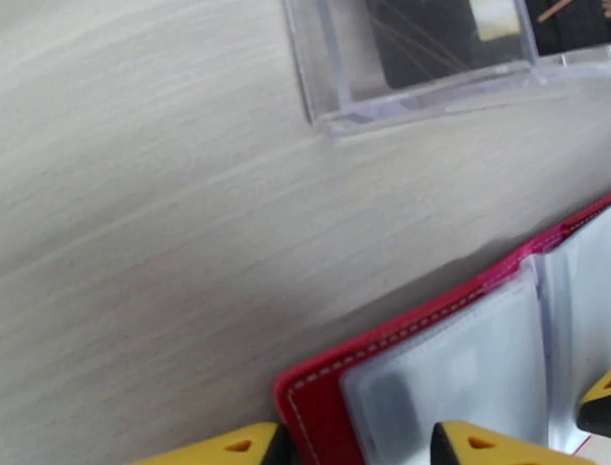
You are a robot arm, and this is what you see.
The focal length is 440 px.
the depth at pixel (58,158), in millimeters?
72mm

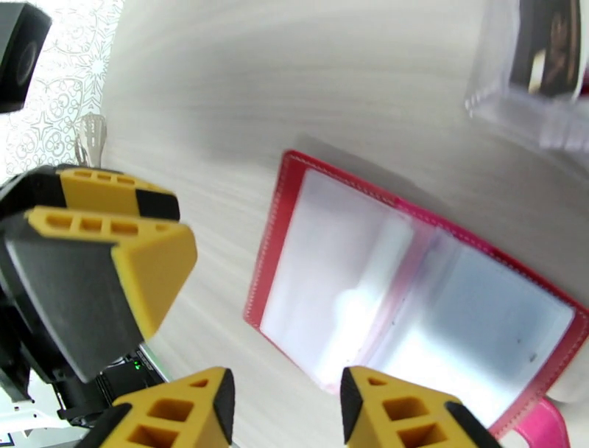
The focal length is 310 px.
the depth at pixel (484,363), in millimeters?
92mm

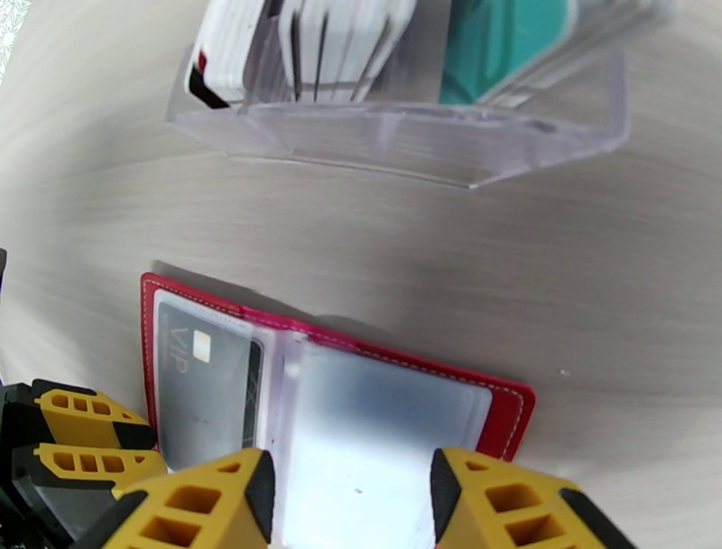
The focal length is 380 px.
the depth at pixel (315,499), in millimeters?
129mm

